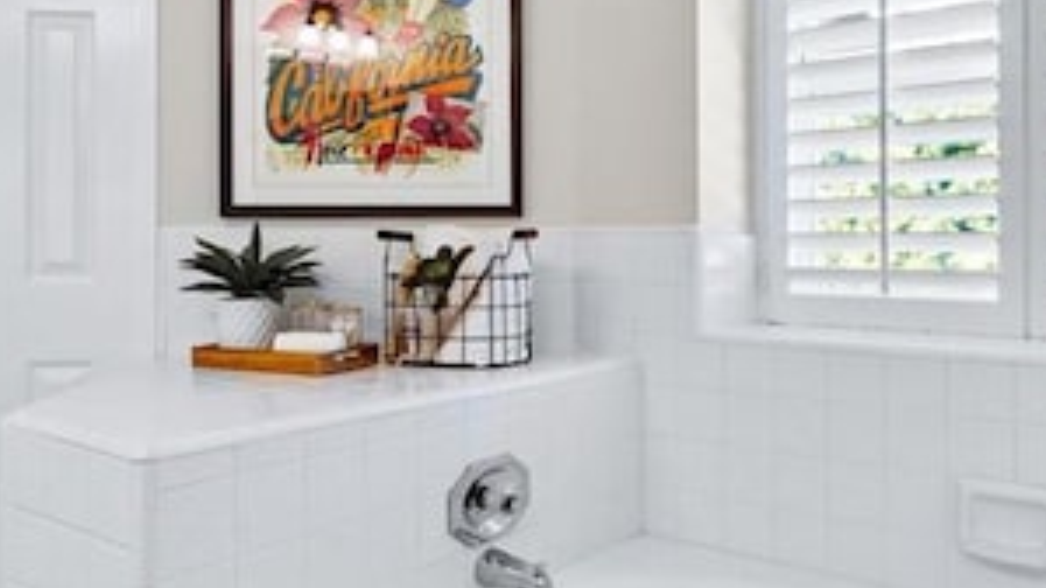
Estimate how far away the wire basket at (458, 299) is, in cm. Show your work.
Endpoints: (383, 298), (534, 298)
True size ≈ 28.7 cm
Apparent size = 534 - 383 = 151 px
Focal length ≈ 1050 px
Depth = focal length × true size / apparent size = 1050 × 28.7 / 151 = 199.6 cm
